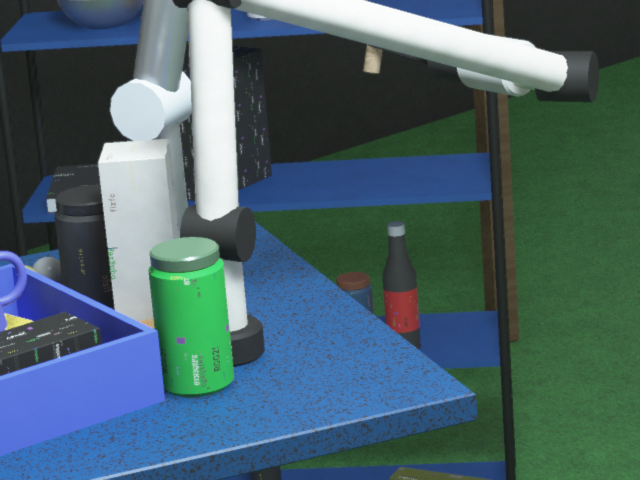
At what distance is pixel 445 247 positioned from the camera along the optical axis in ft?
17.125

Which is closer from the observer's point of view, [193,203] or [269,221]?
[193,203]

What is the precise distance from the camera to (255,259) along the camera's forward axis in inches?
98.64

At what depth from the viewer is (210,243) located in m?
2.106

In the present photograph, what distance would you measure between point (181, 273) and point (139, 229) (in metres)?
0.198

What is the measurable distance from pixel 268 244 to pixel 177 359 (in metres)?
0.475

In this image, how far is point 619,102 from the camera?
636.8 centimetres

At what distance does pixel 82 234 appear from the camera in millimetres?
2329

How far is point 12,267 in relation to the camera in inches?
91.06

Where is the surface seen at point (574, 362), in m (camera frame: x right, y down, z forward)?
(0.537, 0.259, 4.453)

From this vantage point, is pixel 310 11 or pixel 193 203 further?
pixel 193 203

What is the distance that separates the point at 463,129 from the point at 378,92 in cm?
28.2

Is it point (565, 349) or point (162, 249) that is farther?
point (565, 349)

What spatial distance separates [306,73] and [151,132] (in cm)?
354.9

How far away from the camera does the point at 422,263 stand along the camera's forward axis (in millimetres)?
5120

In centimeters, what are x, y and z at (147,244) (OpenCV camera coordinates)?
(-18.5, 0.5, 226.3)

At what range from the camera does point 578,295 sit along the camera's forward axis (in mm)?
4831
